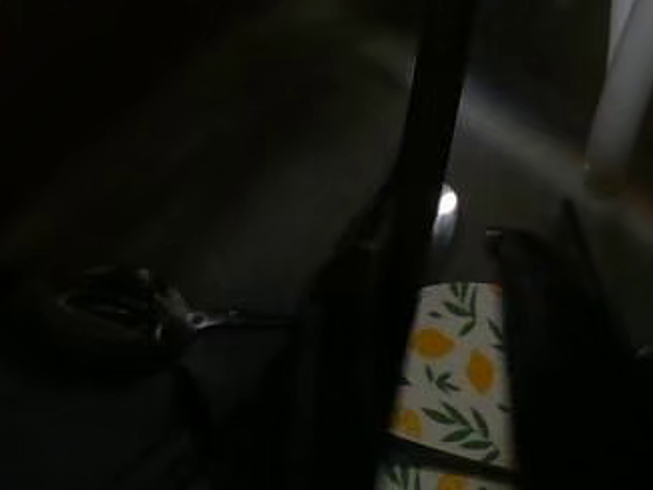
For the surface at 39,231 versus the surface at 388,9, the deeper object is the surface at 388,9.
Looking through the camera, the surface at 559,171 is about 14.8 inches away.
Comparing the surface at 489,85 and the surface at 65,454, the more distant object is the surface at 489,85.
The distance from the surface at 344,159 to the surface at 65,454 is 6.6 inches.
Judging by eye, the surface at 559,117 is 14.4 inches from the camera.
